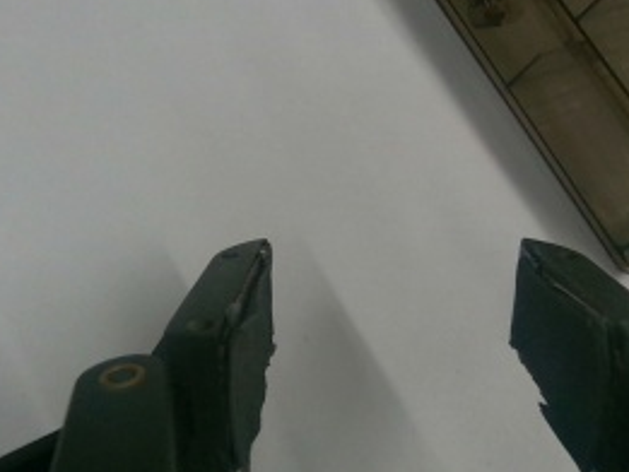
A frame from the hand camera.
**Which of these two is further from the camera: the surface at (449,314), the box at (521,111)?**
The box at (521,111)

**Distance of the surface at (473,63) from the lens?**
19.8 centimetres

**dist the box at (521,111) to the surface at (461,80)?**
2.5 centimetres

